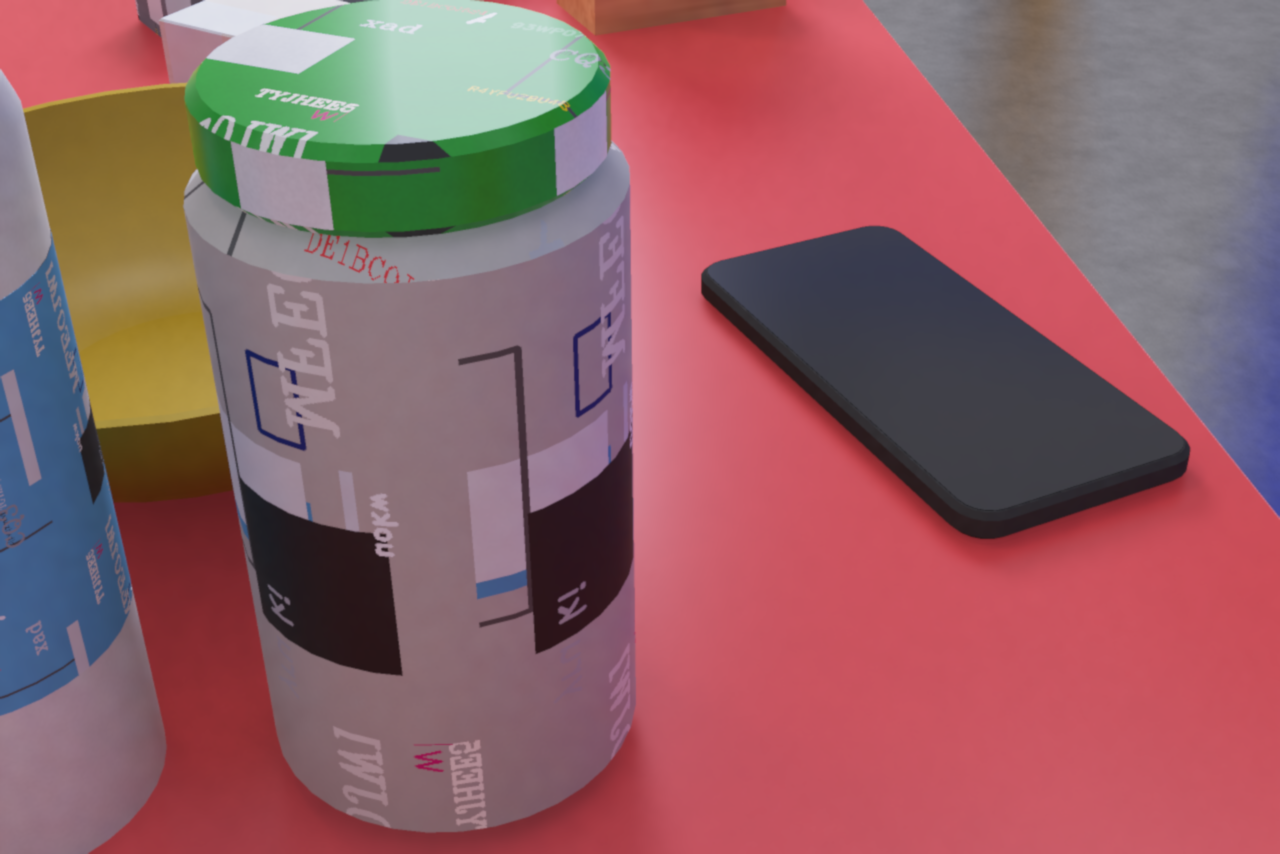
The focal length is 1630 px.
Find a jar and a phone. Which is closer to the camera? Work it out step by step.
Jar: pixel (425, 397), depth ~ 25.3 cm
Phone: pixel (944, 381), depth ~ 43.4 cm
Comparison: 25.3 < 43.4
Closer to the camera: jar
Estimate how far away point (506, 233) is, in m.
0.247
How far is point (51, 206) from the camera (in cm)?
48.3
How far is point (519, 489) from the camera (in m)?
0.268
